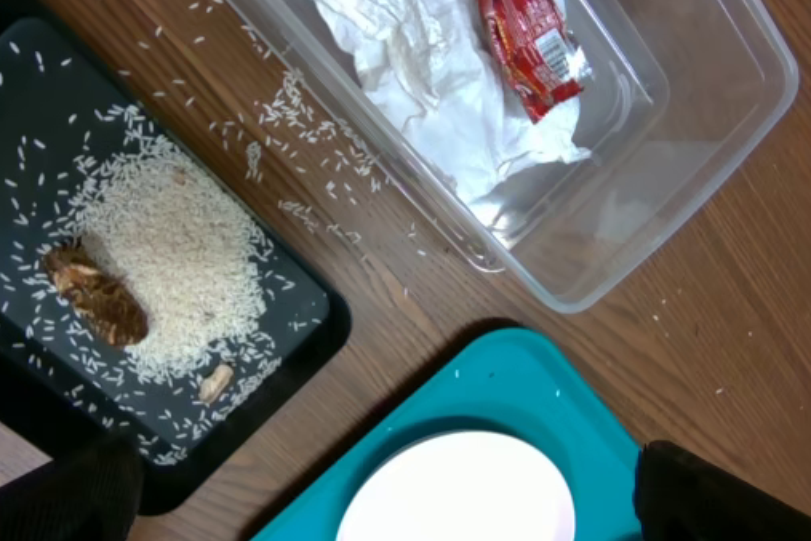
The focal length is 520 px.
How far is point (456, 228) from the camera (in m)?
0.353
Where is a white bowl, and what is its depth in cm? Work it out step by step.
Position in the image: (464, 501)
Opposite edges: (355, 497), (570, 497)
Span in pixels = 570 − 355 = 215 px
True span ≈ 16.6 cm
Depth = focal length × true span ÷ span in pixels = 520 × 16.6 ÷ 215 = 40.1 cm
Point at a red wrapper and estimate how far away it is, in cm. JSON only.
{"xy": [536, 50], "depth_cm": 31.4}
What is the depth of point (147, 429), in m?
0.338
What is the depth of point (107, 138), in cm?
29.9
